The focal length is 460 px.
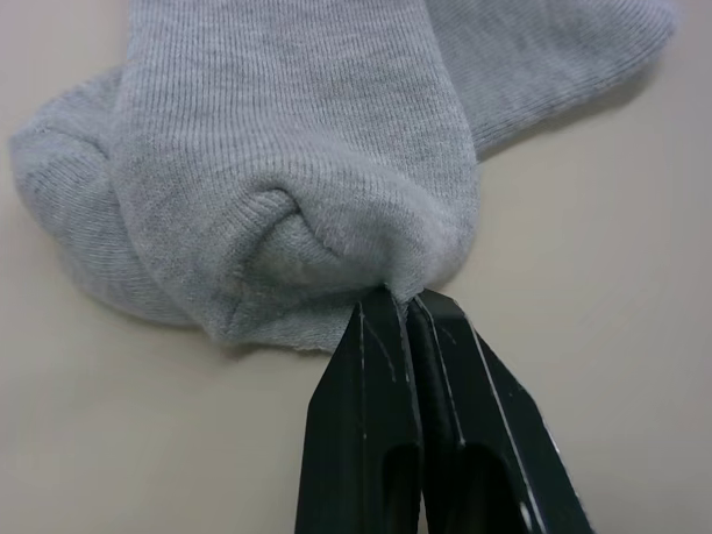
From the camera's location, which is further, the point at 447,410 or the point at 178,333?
the point at 178,333

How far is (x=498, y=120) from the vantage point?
10.5cm

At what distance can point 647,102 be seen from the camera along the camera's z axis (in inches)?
4.18

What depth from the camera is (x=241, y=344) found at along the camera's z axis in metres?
0.090

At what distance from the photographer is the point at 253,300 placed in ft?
0.291

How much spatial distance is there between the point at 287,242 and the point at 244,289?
13 millimetres

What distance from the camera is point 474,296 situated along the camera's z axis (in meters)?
0.091

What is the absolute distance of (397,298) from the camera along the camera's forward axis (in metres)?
0.086

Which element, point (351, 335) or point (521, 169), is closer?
point (351, 335)

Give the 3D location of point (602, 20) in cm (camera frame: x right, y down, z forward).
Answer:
(5.5, -5.5, 10.1)

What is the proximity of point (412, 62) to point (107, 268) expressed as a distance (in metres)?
0.080

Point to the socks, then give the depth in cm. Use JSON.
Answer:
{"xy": [304, 135], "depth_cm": 9.3}

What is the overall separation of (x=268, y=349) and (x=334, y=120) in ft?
0.169

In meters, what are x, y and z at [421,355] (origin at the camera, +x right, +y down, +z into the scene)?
(0.010, 0.014, 0.073)

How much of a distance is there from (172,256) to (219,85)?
0.038 meters

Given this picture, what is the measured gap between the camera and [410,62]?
0.106 m

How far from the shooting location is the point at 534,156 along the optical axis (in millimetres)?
103
